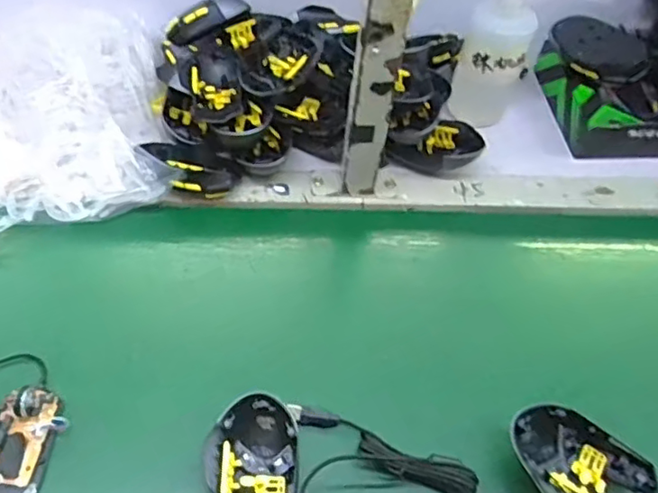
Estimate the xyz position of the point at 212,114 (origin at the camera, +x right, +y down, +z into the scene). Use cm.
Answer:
(-13.3, -15.0, 66.9)

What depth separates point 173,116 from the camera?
70.6cm

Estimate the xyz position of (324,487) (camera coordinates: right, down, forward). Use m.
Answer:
(-0.005, 0.196, 0.493)

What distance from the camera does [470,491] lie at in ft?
1.611

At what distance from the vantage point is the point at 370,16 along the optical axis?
0.509 m

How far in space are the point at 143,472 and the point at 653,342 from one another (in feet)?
1.627

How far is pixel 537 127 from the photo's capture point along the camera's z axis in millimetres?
797

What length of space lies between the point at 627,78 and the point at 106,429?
0.691 m

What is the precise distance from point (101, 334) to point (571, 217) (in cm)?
52.7

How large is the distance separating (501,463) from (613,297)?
0.696ft

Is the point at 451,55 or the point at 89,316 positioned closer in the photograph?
the point at 89,316

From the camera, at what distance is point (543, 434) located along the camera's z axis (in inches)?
21.07

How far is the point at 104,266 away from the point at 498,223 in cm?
43.7

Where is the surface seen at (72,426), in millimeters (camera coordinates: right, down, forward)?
(-225, 158, 510)

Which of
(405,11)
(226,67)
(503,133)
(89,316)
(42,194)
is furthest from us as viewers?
(503,133)

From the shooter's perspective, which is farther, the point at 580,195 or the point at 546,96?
the point at 546,96

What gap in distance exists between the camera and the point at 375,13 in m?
0.507

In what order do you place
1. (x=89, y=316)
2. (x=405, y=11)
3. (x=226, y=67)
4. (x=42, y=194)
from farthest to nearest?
1. (x=226, y=67)
2. (x=42, y=194)
3. (x=89, y=316)
4. (x=405, y=11)

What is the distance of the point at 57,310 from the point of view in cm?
57.3

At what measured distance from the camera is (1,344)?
546 mm

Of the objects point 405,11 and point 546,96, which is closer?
point 405,11

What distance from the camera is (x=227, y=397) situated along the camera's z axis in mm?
558

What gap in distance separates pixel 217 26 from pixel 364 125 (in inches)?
10.68
